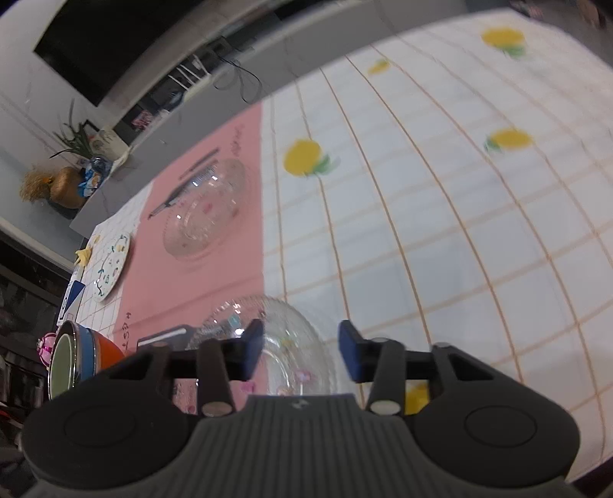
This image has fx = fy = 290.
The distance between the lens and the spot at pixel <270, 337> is 19.3 centimetres.
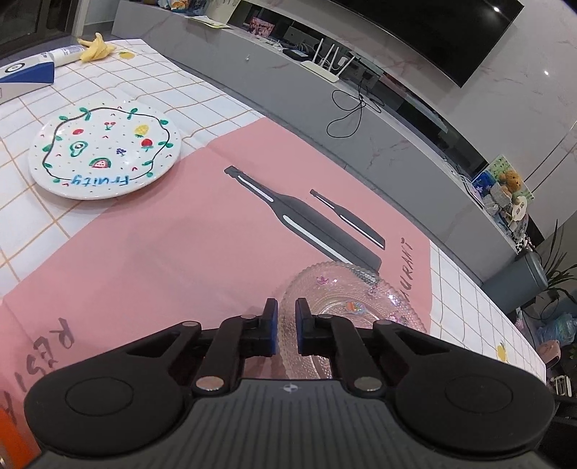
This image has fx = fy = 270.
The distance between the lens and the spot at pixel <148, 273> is 14.7 centimetres.
